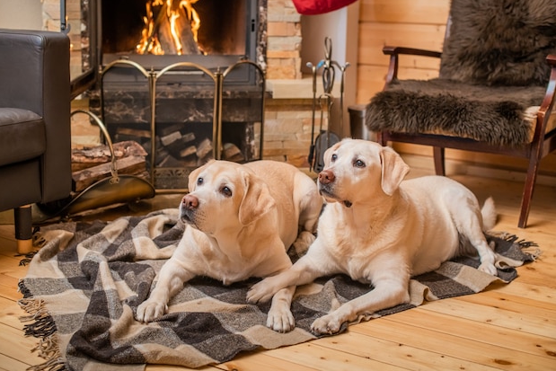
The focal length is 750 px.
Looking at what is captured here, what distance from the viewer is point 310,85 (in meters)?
4.19

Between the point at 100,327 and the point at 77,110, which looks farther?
the point at 77,110

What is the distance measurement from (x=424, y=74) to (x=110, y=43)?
1.82 m

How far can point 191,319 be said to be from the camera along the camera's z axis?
2.27 m

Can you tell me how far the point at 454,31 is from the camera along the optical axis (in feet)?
12.9

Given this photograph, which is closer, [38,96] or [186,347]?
[186,347]

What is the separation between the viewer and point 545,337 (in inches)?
90.7

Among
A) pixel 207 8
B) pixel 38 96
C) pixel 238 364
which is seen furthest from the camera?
pixel 207 8

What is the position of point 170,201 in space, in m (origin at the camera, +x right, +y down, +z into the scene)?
(-0.53, 0.08, 3.69)

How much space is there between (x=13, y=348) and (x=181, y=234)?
106 cm

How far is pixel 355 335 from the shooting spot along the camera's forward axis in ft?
7.40

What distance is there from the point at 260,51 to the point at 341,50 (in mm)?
589

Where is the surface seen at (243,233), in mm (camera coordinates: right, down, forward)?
(-111, 155, 2444)

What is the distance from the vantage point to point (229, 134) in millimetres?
3922

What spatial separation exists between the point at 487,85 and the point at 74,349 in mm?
2533

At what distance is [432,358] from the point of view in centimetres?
213

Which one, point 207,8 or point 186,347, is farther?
point 207,8

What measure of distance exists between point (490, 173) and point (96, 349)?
2.97 metres

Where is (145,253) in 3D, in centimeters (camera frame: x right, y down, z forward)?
(-50, 26, 284)

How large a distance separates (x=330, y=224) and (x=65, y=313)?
92 centimetres

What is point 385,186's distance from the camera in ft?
8.00

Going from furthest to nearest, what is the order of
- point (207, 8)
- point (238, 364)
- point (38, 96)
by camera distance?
point (207, 8) > point (38, 96) > point (238, 364)

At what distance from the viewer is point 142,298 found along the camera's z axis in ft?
7.88
